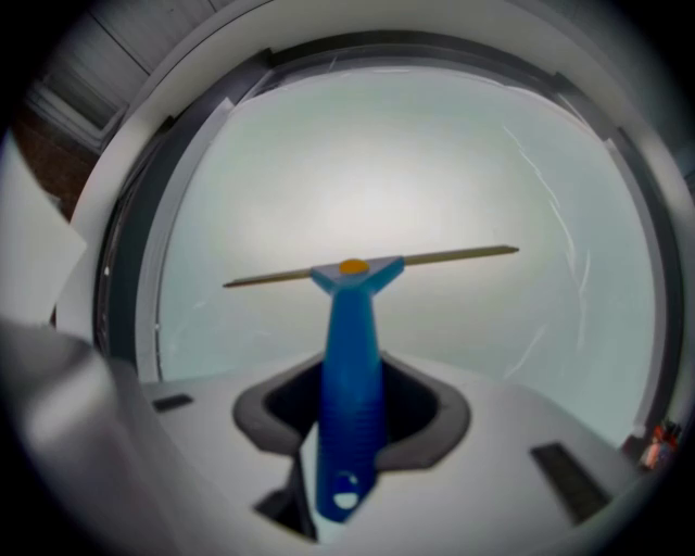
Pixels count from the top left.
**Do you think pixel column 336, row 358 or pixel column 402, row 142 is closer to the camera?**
pixel column 336, row 358

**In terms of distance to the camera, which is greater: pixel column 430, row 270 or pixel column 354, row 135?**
pixel column 354, row 135

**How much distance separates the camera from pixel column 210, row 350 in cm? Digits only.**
19

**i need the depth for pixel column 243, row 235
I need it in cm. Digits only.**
22

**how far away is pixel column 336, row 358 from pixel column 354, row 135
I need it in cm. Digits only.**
31

